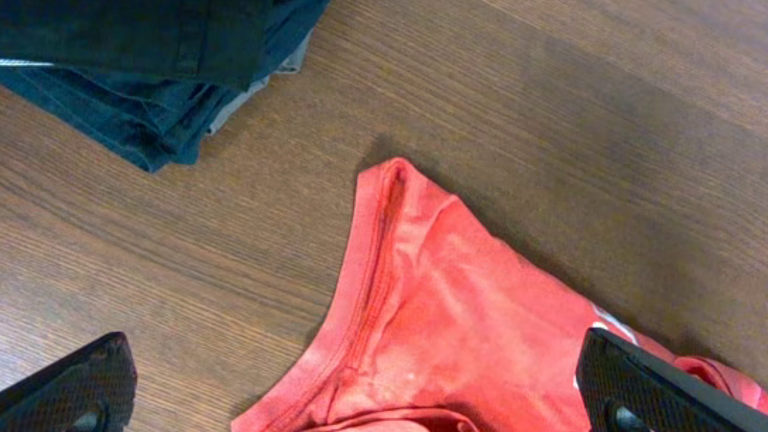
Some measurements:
### Must the end effector translate rightward to align with the red fabric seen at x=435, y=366? Reply YES or NO.
YES

### Advance the TCP 8 centimetres along its approach direction: would it remain short of the red fabric? Reply YES or NO.
YES

### wrist cam: the red fabric above or below the jaws' center line, how far
Measure in centimeters.
down by 16.1

